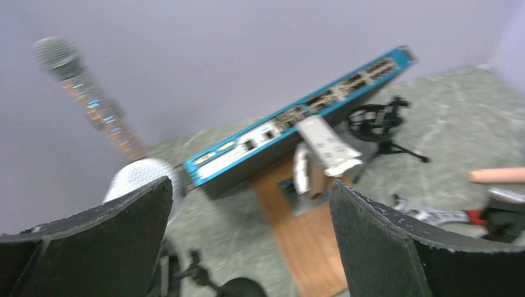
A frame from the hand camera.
1. If I draw an arrow from the gripper to the microphone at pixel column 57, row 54, does it point left or right?
Left
2. Which way should the microphone slide to reach the nearer side edge of the photo, left or right?
Left
